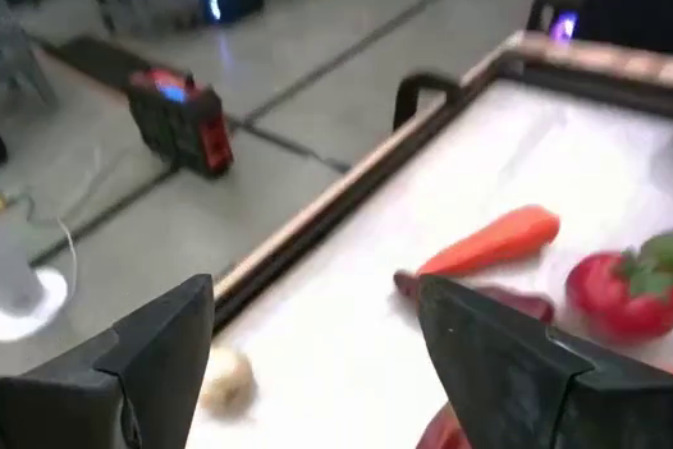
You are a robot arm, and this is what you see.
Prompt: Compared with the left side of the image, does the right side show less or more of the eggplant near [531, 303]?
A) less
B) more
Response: B

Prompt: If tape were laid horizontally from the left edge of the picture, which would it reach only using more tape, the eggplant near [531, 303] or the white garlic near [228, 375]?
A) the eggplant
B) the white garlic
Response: A

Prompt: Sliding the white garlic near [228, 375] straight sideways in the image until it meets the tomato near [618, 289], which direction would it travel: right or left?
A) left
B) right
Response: B

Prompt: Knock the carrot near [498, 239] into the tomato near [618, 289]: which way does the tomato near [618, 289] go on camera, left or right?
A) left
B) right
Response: B

